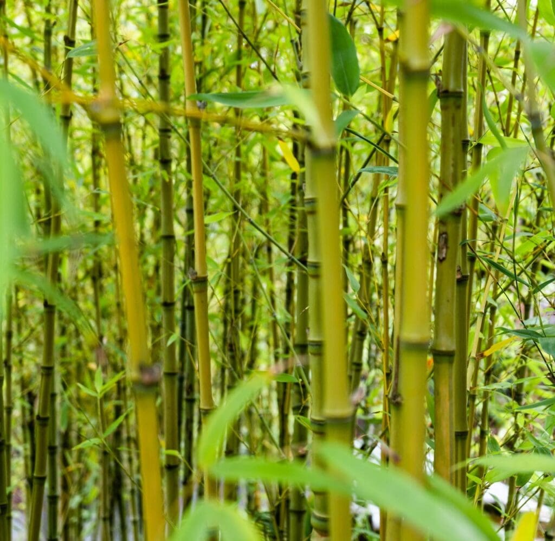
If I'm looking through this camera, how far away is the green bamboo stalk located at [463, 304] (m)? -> approx. 1.212 meters
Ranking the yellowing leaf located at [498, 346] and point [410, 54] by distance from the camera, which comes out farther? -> the yellowing leaf located at [498, 346]
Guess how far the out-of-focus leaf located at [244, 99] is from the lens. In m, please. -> approx. 1.007 meters
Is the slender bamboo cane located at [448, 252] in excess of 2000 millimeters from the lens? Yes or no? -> no
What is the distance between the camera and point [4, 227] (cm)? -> approx. 78.3 centimeters
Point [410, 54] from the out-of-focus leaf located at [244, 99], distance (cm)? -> approx. 19.9 centimeters
